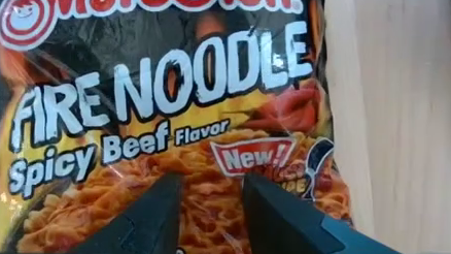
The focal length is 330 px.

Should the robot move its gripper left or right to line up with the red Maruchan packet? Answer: left
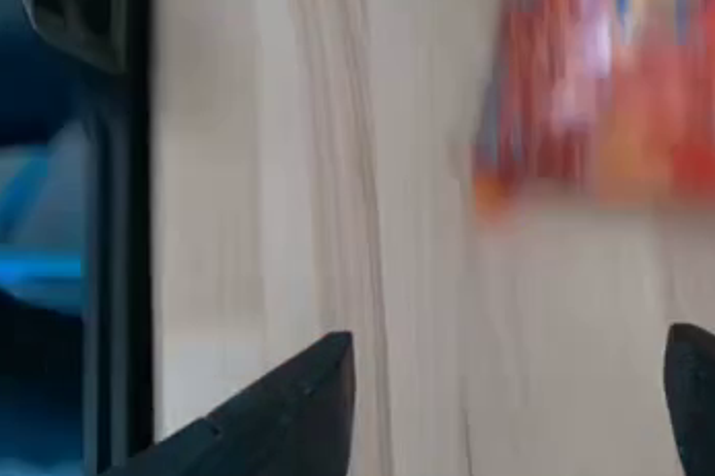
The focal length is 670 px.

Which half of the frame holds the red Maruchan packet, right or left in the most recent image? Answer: right
